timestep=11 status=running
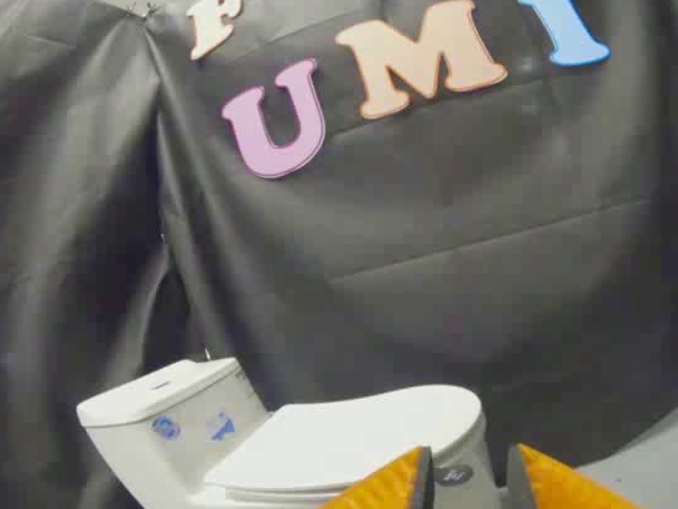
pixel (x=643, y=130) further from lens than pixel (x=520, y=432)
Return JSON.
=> {"estimate": false}
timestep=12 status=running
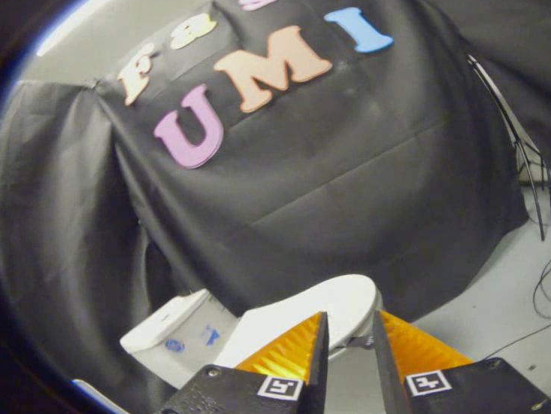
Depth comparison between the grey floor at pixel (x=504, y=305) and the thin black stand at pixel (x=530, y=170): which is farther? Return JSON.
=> {"estimate": "thin black stand"}
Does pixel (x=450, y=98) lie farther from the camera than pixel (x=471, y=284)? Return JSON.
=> {"estimate": false}
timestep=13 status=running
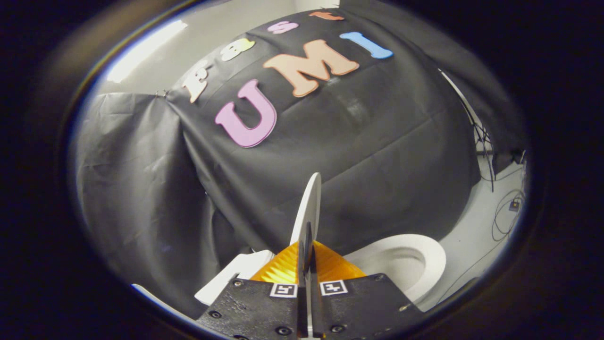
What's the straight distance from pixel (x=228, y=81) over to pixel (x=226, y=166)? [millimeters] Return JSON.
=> {"estimate_mm": 543}
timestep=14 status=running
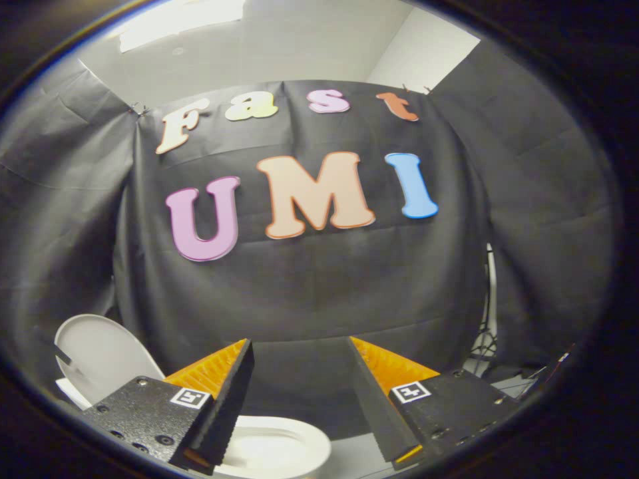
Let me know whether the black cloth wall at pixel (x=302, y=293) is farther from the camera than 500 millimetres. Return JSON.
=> {"estimate": true}
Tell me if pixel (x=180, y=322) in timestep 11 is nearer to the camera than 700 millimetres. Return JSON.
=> {"estimate": false}
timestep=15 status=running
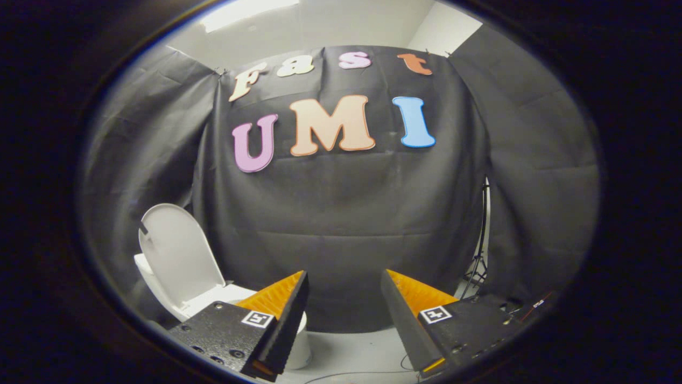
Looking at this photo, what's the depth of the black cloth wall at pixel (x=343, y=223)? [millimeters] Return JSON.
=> {"estimate_mm": 688}
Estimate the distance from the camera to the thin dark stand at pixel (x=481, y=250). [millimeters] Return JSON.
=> {"estimate_mm": 740}
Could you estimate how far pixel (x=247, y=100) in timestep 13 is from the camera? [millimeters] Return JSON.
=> {"estimate_mm": 605}
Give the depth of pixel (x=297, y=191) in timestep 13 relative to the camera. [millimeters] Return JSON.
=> {"estimate_mm": 618}
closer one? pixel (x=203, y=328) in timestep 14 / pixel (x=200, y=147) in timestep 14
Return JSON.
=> {"estimate": "pixel (x=203, y=328) in timestep 14"}
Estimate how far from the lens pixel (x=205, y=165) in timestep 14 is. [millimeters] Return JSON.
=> {"estimate_mm": 699}
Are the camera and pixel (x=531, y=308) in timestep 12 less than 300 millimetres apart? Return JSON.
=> {"estimate": false}
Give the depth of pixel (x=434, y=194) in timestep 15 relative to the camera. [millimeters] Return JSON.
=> {"estimate_mm": 654}
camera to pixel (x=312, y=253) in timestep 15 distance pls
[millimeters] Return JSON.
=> {"estimate_mm": 690}
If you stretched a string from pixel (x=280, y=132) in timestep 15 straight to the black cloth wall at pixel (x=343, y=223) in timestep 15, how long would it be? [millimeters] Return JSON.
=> {"estimate_mm": 563}
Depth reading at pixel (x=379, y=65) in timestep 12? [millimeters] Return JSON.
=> {"estimate_mm": 649}
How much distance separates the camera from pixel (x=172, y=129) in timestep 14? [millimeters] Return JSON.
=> {"estimate_mm": 715}
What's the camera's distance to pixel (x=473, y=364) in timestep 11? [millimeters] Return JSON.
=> {"estimate_mm": 835}
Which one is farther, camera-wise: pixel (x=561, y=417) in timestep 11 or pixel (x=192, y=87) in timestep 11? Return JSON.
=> {"estimate": "pixel (x=192, y=87) in timestep 11"}
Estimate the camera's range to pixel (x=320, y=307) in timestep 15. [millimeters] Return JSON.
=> {"estimate_mm": 668}
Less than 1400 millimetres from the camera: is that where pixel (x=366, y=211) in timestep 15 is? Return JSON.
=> {"estimate": true}
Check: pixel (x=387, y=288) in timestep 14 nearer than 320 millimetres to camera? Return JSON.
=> {"estimate": false}
